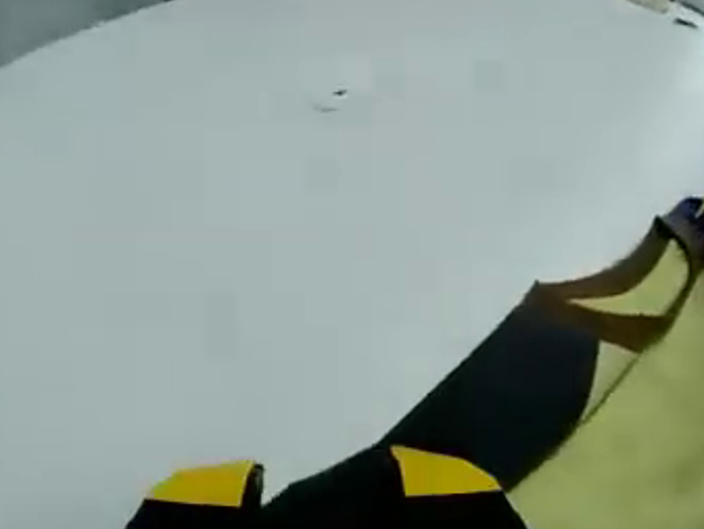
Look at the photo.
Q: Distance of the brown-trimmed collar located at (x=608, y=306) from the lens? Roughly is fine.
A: 206 mm
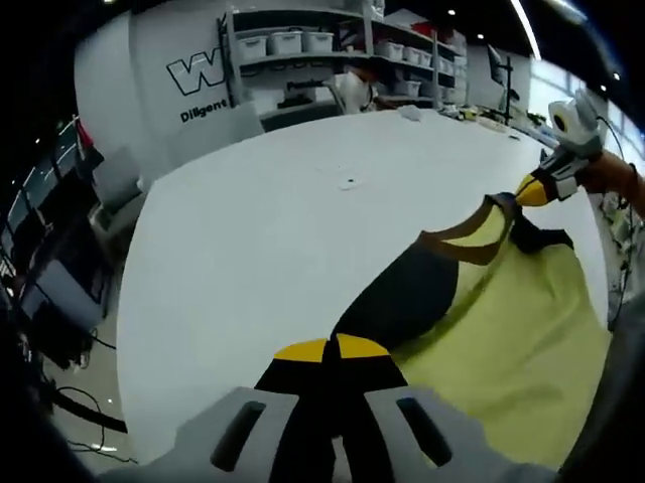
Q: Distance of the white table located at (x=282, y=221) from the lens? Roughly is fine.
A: 318 mm
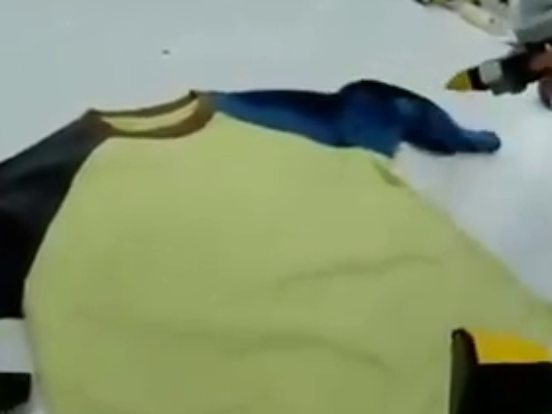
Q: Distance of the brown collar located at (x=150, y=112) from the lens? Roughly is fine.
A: 390 mm
